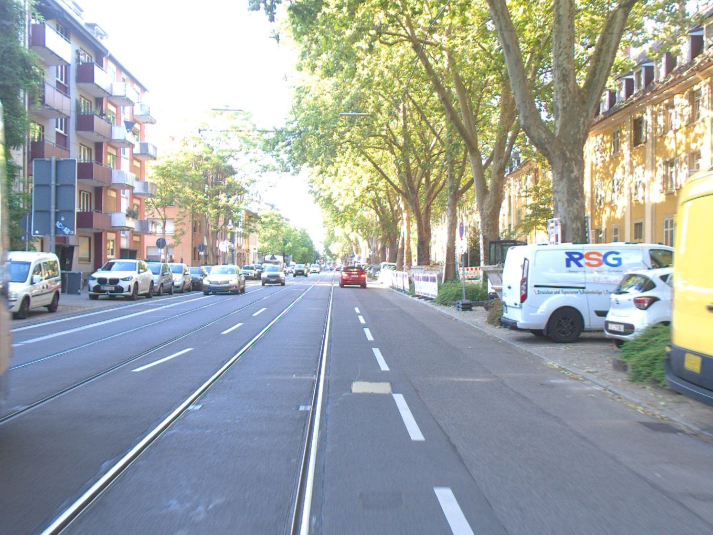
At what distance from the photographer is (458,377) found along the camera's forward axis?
420 inches

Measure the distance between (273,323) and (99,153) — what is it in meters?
34.4

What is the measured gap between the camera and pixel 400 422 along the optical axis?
24.5 feet

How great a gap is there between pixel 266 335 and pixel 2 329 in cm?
1010

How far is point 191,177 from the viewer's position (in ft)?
237

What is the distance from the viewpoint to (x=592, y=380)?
11021 millimetres

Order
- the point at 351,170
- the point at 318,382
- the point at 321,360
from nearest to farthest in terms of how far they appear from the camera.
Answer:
the point at 318,382, the point at 321,360, the point at 351,170

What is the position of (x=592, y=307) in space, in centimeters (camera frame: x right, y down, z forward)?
(484, 79, 1584)

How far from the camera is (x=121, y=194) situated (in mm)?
55159

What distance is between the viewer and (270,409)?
26.2 ft

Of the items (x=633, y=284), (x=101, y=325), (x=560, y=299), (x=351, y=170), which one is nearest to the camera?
(x=633, y=284)

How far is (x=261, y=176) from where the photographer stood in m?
78.4

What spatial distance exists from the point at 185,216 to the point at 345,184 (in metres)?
19.9

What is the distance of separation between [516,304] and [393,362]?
5045mm

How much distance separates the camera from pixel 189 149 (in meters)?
73.0

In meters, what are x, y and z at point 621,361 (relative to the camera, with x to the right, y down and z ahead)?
(3.96, 1.34, 11.58)

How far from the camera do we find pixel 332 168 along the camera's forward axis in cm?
5901

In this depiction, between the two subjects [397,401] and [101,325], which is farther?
[101,325]

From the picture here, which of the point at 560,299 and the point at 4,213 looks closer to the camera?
the point at 4,213

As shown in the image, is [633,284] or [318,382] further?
[633,284]

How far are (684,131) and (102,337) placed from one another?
3253 cm

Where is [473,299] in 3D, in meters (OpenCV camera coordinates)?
(4.39, 1.14, 29.12)

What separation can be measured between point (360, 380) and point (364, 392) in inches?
36.4
